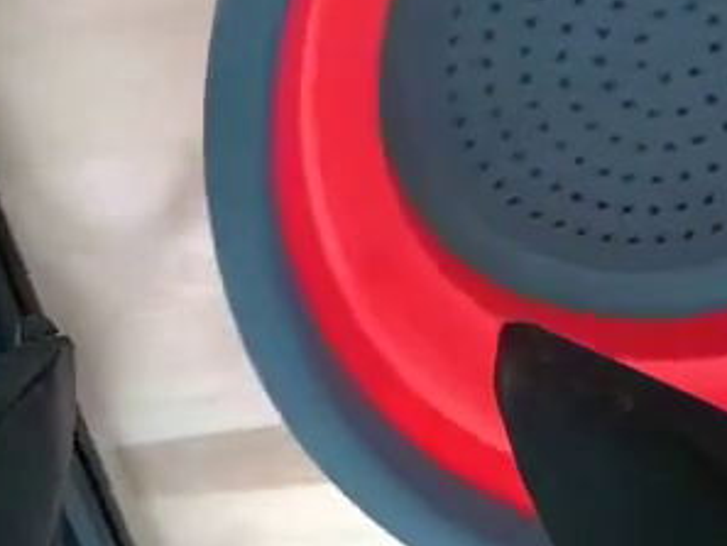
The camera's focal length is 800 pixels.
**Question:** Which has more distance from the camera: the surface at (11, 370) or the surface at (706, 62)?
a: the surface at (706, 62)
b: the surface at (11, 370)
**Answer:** a

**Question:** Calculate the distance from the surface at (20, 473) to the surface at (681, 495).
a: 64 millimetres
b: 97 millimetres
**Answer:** a

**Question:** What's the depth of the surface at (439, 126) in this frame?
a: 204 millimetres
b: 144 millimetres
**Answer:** a

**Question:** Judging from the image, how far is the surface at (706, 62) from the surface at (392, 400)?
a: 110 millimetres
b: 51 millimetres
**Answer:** a

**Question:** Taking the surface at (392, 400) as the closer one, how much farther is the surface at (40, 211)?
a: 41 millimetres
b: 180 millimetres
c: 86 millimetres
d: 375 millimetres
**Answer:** a

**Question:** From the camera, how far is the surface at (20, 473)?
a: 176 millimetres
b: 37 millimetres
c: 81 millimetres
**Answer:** c

